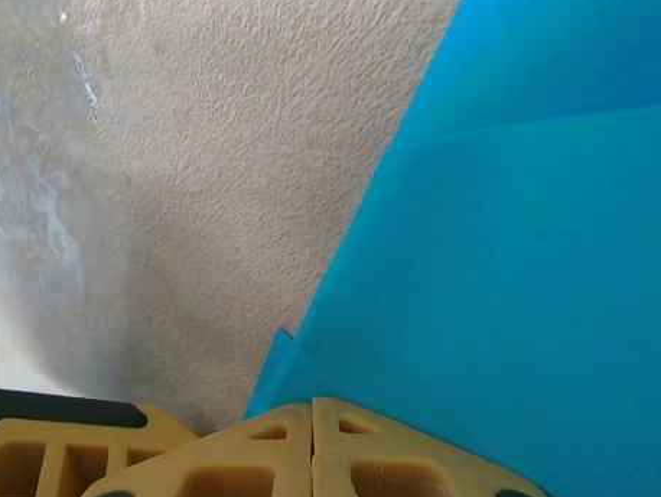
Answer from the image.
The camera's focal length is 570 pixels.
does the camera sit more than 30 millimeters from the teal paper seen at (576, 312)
Yes
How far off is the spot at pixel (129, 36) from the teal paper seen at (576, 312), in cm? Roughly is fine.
7 centimeters
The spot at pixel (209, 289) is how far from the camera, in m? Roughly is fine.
0.10 meters
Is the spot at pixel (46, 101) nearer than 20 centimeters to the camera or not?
Yes
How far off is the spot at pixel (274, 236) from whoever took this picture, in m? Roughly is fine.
0.08 meters
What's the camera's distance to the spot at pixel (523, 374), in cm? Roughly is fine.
6 centimeters
